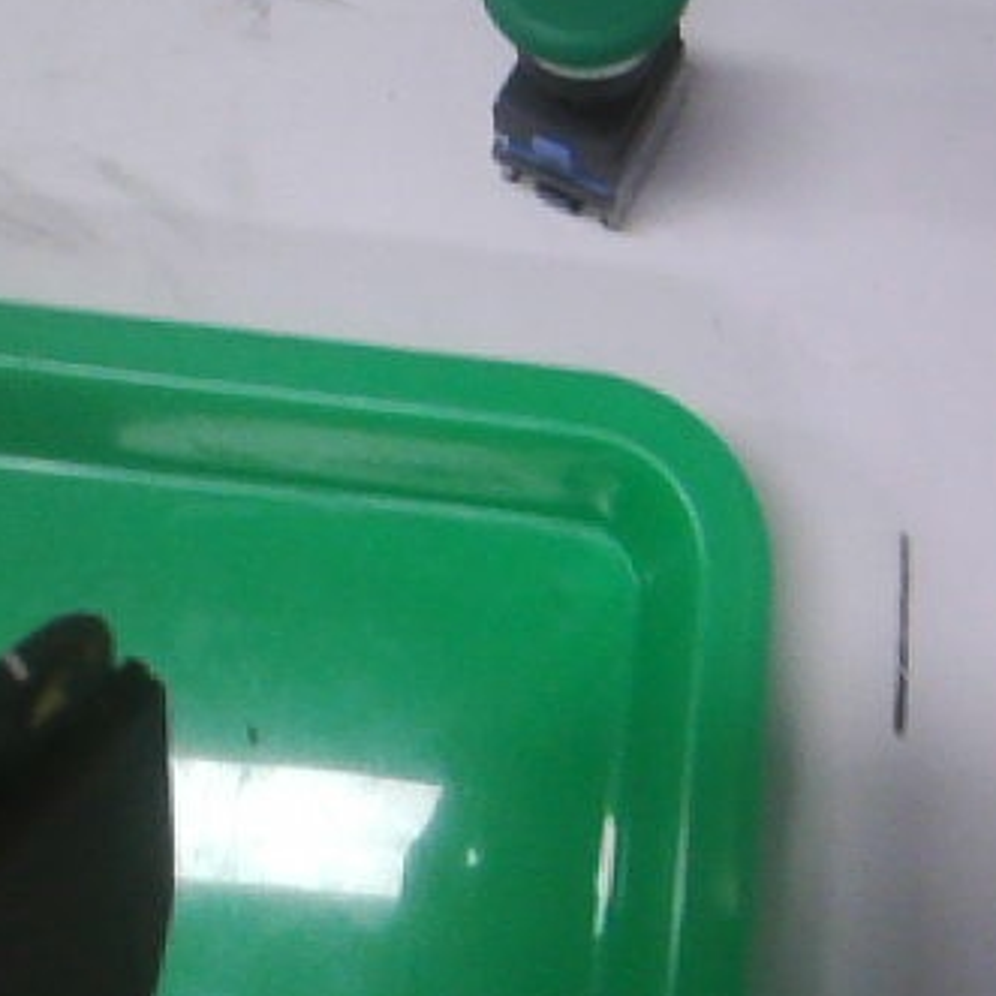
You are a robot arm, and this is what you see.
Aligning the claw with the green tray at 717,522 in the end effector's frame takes 18 millimeters to the right and 61 millimeters down.
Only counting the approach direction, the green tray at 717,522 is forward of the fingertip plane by 143 millimeters.
